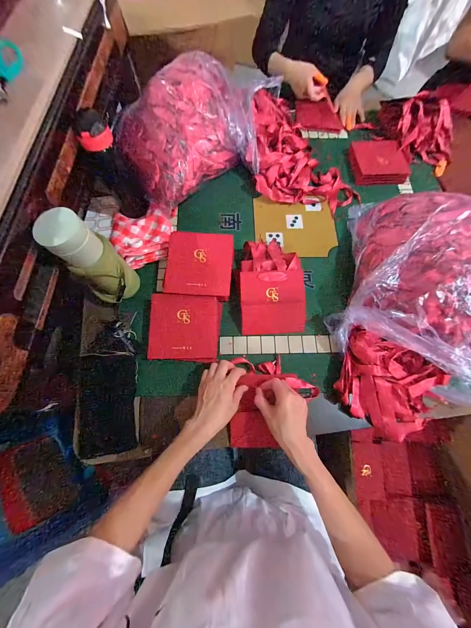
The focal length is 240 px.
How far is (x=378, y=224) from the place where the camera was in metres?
0.54

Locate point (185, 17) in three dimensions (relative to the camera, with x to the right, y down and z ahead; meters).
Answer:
(-0.151, -0.889, 0.711)

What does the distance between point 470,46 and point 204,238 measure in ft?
3.67

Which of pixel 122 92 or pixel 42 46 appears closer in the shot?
pixel 42 46

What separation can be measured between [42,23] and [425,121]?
0.90m

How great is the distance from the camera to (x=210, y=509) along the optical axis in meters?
0.44

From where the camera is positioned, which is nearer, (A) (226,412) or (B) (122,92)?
(A) (226,412)

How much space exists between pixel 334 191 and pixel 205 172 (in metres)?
0.35

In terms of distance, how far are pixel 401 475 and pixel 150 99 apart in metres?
1.15

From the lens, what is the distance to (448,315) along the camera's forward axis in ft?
1.41

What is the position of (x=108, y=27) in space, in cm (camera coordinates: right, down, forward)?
(-27.8, -62.5, 51.7)

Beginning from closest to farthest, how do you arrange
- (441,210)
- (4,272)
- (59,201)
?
(4,272)
(59,201)
(441,210)

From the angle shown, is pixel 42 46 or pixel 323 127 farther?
pixel 323 127

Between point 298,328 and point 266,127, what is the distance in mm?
530

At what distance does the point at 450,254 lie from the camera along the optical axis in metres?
0.43

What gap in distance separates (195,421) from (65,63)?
0.65m

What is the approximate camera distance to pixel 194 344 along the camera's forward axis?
50.2 cm

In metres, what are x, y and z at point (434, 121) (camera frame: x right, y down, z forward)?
(0.547, -0.531, 0.653)

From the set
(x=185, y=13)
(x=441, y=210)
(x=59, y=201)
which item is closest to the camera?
(x=59, y=201)

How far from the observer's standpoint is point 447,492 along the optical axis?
632mm

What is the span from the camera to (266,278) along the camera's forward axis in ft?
1.67

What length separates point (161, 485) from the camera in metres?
0.36

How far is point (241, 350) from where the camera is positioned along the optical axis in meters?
0.53
